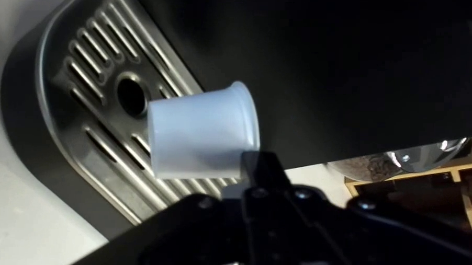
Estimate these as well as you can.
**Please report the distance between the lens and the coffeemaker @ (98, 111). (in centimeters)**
Close to 20.1 cm.

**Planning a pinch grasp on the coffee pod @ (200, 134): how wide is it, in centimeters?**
roughly 5.0 cm

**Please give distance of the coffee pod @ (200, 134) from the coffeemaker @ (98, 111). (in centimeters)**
Roughly 6.1 cm in a straight line.

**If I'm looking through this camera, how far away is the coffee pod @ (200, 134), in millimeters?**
I'd say 171 mm.

